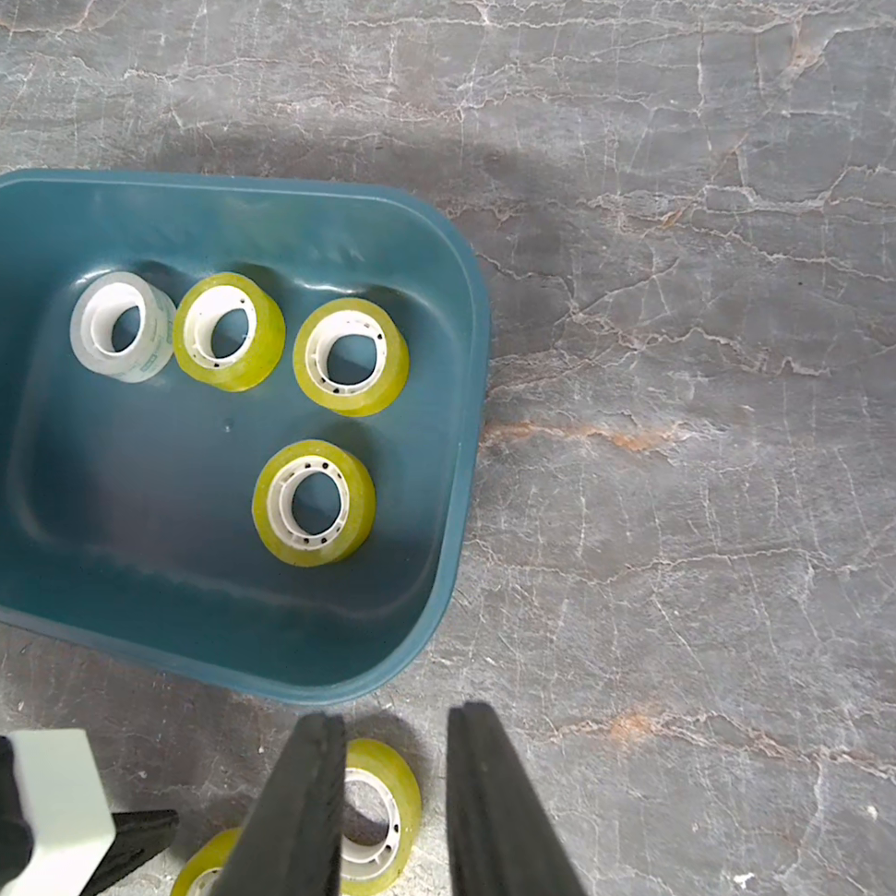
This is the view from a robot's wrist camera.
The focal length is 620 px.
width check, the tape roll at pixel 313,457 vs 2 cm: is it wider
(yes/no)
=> Yes.
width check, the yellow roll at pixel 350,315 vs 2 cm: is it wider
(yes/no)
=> Yes.
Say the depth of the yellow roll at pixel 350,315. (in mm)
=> 266 mm.
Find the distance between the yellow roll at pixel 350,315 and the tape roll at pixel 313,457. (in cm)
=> 5.9 cm.
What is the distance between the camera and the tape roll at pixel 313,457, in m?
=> 0.258 m.
